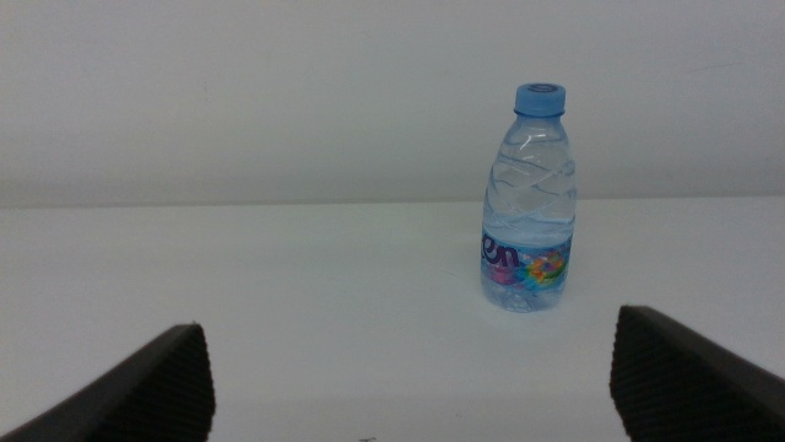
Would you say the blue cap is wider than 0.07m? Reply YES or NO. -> NO
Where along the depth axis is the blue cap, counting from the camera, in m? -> Roughly 0.355m
